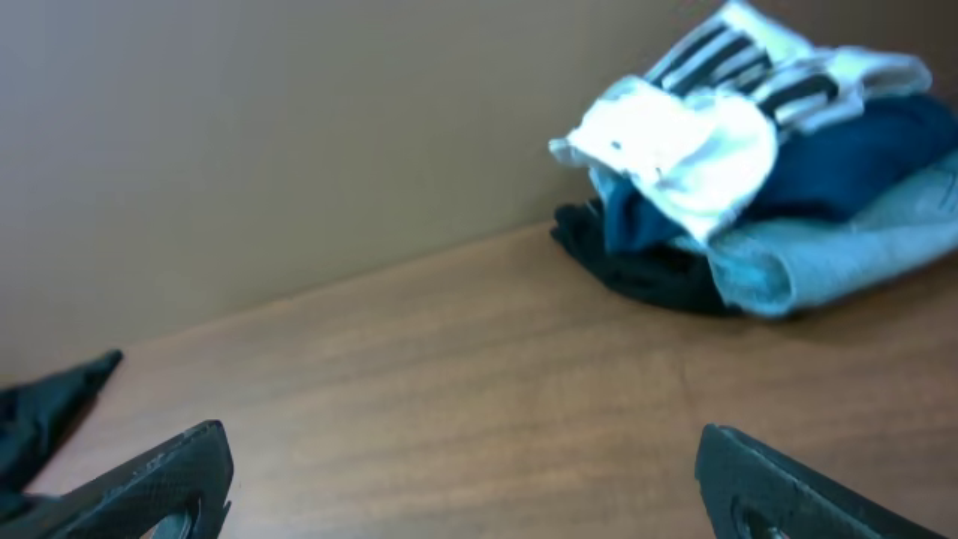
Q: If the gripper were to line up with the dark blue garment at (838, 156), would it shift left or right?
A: I'd say right.
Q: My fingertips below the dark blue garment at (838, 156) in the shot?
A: Yes.
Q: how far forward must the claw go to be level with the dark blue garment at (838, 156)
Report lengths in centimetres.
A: Estimated 25.3 centimetres.
